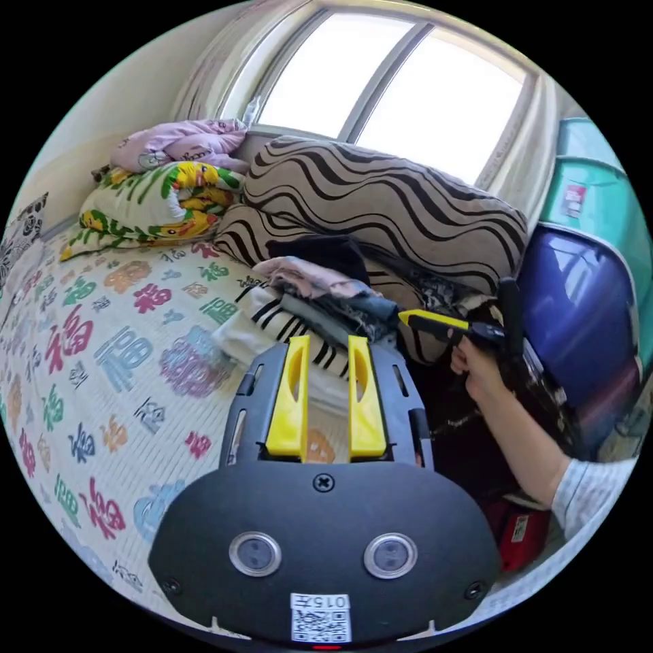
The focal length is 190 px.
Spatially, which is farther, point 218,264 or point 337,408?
point 218,264

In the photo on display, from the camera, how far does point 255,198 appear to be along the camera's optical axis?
0.596 m

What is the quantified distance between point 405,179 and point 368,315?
44.1 centimetres

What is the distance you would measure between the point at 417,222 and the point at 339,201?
243 millimetres

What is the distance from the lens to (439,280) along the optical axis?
544 millimetres

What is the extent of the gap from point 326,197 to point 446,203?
0.358 m

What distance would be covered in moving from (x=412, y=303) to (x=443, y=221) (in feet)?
0.868

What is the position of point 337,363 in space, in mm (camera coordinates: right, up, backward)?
(18, -62, -374)

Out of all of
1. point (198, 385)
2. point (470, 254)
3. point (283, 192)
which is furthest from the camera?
point (283, 192)

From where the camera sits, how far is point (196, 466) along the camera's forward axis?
241 mm

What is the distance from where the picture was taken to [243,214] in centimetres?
62.1

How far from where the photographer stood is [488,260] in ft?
1.312

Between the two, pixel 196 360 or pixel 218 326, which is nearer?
pixel 196 360

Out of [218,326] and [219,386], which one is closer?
[219,386]

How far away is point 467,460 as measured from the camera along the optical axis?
31.4cm

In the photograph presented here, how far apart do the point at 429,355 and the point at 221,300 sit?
681mm

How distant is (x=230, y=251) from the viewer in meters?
0.667

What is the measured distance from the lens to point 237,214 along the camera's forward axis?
0.625 meters

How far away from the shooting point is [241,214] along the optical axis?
62.2cm

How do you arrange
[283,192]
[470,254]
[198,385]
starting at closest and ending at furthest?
[198,385]
[470,254]
[283,192]

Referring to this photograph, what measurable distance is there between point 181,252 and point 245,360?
59.7cm

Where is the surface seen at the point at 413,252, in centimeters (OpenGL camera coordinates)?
(25.0, 23.5, -49.9)

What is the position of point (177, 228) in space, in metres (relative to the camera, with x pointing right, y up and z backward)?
(-0.569, 0.391, -0.517)
